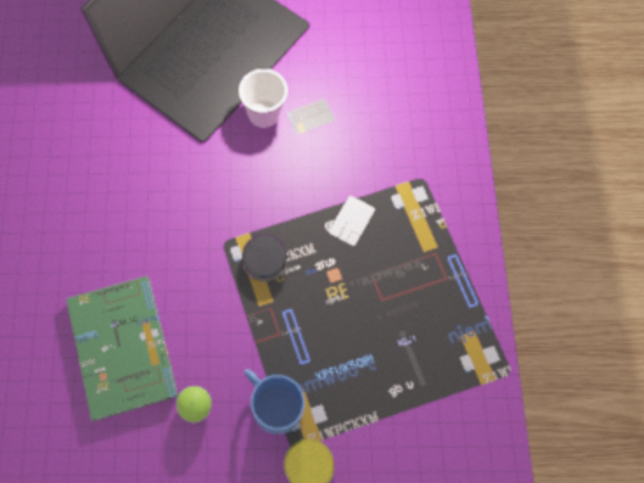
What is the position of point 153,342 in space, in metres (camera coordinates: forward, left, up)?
(1.340, 0.305, -0.183)

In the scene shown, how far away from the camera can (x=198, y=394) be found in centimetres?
129.0

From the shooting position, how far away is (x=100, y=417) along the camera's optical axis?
1307 mm

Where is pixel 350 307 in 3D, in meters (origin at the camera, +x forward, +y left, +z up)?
(1.408, -0.052, -0.121)

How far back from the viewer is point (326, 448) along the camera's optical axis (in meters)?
1.294

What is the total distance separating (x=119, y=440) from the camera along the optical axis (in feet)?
4.288

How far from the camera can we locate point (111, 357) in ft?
4.350

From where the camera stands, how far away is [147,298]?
136.4 centimetres

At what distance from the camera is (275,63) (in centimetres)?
154.8

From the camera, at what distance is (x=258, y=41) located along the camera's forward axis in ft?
5.120

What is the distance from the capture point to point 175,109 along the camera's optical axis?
59.06 inches

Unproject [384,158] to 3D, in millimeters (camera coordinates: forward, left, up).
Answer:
(1507, -122, 165)
